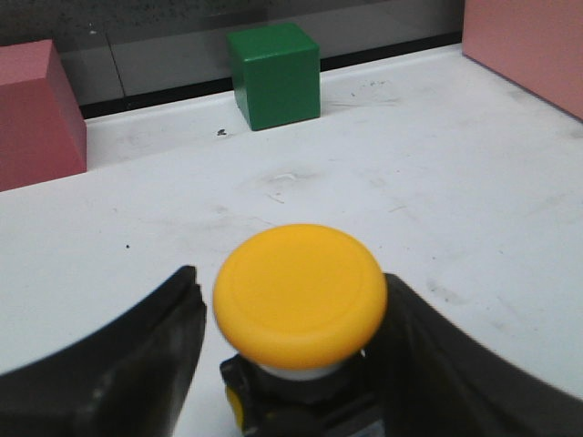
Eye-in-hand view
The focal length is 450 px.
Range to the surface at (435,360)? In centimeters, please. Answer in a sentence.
Relative to the camera, the surface at (435,360) sits at a depth of 8.0 centimeters.
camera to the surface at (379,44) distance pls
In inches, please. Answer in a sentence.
Along the camera's viewing axis, the surface at (379,44) is 14.5 inches out.
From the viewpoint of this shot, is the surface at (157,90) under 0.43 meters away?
Yes.
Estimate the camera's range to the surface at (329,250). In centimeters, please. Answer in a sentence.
The distance from the camera to the surface at (329,250) is 10.2 centimeters.
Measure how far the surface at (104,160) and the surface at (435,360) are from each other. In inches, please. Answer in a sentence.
The real-world distance between the surface at (104,160) and the surface at (435,360) is approximately 9.7 inches.
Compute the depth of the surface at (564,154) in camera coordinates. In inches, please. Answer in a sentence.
The z-distance from the camera to the surface at (564,154) is 10.1 inches.
